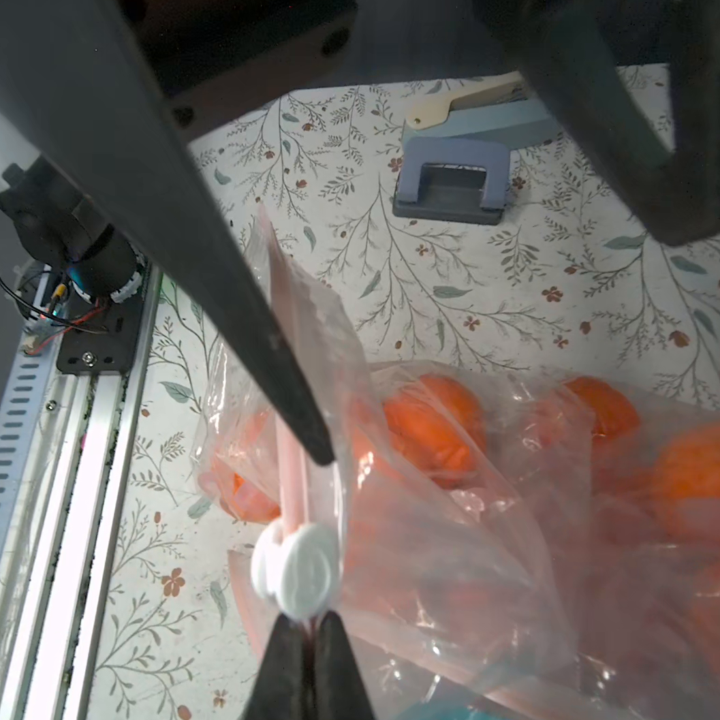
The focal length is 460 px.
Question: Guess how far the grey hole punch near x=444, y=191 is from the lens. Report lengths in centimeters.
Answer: 45.9 cm

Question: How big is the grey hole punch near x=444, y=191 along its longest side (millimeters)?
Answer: 101 mm

